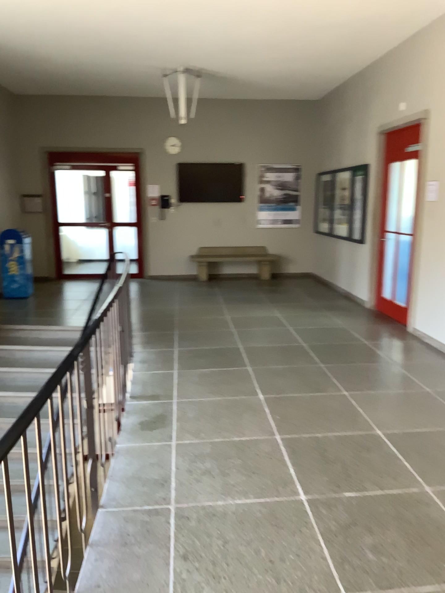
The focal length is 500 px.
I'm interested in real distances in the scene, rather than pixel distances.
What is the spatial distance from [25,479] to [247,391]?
2.50 metres

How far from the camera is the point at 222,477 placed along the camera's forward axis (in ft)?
9.19

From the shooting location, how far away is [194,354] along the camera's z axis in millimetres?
4887

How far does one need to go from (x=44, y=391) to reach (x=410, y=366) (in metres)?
3.68

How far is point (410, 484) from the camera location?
8.96 feet

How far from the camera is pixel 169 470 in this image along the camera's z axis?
288 centimetres

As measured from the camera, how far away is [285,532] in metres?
2.34

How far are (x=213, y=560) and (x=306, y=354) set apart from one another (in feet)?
9.54

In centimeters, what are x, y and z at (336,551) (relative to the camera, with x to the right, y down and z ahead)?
(51, 116, 221)

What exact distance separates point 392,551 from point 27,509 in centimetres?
157

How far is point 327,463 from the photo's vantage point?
9.64ft

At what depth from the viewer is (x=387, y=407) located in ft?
12.1

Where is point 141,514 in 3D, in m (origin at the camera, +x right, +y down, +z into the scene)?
(-0.40, 1.12, 2.48)

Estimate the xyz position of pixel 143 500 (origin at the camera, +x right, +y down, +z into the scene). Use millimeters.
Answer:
(-406, 1098, 2590)

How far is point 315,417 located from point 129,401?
55.3 inches

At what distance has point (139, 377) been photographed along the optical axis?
4273 millimetres

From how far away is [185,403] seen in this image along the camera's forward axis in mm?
3791
